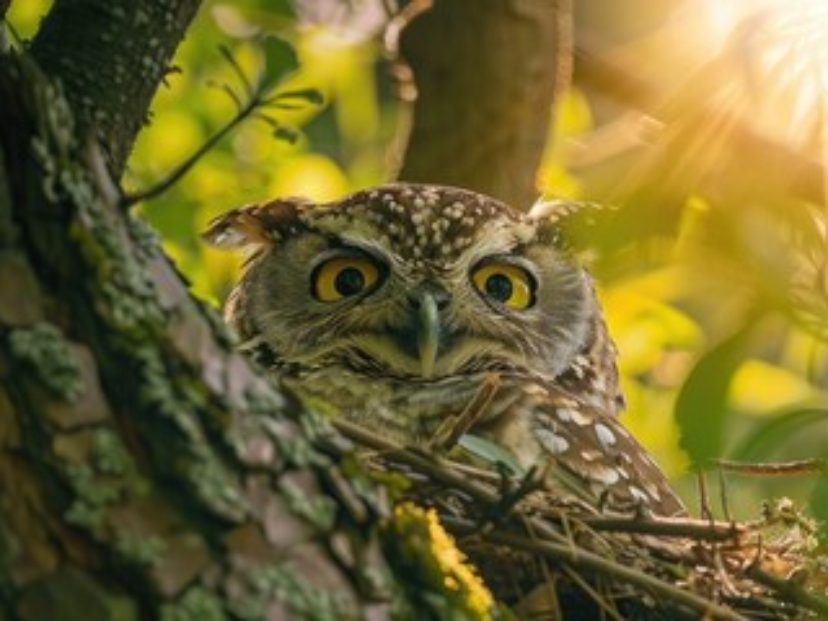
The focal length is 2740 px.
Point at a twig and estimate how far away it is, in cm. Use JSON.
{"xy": [668, 526], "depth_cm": 73.0}
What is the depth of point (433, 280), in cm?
96.5
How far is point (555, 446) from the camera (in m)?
0.852
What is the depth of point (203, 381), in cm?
60.9
